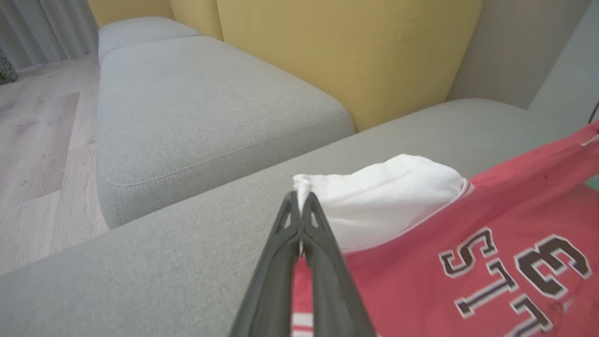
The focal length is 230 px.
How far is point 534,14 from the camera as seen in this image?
47.6 centimetres

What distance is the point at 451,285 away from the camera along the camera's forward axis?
18.6cm

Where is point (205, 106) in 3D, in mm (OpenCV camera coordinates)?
(-202, -155, 492)

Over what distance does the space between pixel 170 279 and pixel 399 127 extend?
1.360 ft

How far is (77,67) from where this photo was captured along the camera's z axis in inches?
80.19

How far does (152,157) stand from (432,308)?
437mm

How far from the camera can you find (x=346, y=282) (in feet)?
0.20

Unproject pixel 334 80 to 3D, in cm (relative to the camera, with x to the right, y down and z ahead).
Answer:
(9.9, -27.3, 63.2)

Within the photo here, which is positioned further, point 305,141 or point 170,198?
point 305,141

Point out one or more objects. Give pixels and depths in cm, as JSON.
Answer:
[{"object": "yellow backrest", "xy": [351, 60], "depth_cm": 56.1}]

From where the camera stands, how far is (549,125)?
1.374ft

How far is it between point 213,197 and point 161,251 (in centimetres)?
8.9

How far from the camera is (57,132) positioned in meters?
1.14

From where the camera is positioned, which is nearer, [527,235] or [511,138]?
[527,235]

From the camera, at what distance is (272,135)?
1.513ft

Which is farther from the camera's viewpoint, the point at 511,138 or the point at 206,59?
the point at 206,59

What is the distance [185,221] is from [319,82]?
22.70 inches

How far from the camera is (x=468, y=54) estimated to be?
1.999 feet
